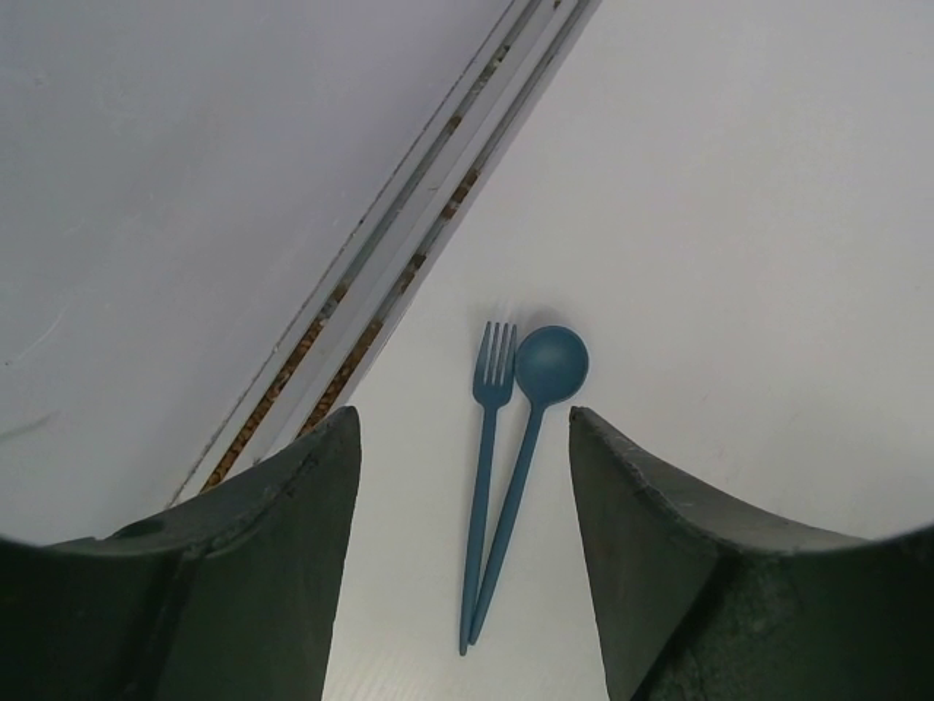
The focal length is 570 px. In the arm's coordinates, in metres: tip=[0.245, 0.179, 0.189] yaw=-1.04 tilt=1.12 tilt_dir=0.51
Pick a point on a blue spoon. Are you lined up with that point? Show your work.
Blue spoon: at (552, 361)
Spot straight below the gripper: (454, 459)
Gap right in the picture ≈ 0.054 m
Gap up in the picture ≈ 0.053 m
Picture right, in the arm's axes = (cos(yaw), sin(yaw)) = (cos(-1.04), sin(-1.04)) = (0.506, -0.862)
Picture up, in the arm's axes = (-sin(yaw), cos(yaw)) = (0.862, 0.506)
Move = gap right * picture right + gap up * picture up = 0.054 * (0.506, -0.862) + 0.053 * (0.862, 0.506) = (0.073, -0.020) m
New position = tip + move = (0.245, 0.179) + (0.073, -0.020) = (0.318, 0.159) m
Length of the move = sqrt(0.073^2 + (-0.020)^2) = 0.076 m
Lined up (within 0.02 m)? 0.076 >= 0.02, so no
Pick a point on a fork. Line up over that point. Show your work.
Fork: at (498, 349)
Spot straight below the gripper: (454, 459)
Gap right in the picture ≈ 0.024 m
Gap up in the picture ≈ 0.061 m
Picture right, in the arm's axes = (cos(yaw), sin(yaw)) = (cos(-1.04), sin(-1.04)) = (0.506, -0.862)
Picture up, in the arm's axes = (-sin(yaw), cos(yaw)) = (0.862, 0.506)
Move = gap right * picture right + gap up * picture up = 0.024 * (0.506, -0.862) + 0.061 * (0.862, 0.506) = (0.065, 0.010) m
New position = tip + move = (0.245, 0.179) + (0.065, 0.010) = (0.310, 0.189) m
Length of the move = sqrt(0.065^2 + 0.010^2) = 0.066 m
Lined up to begin with (within 0.02 m)? 0.066 >= 0.02, so no
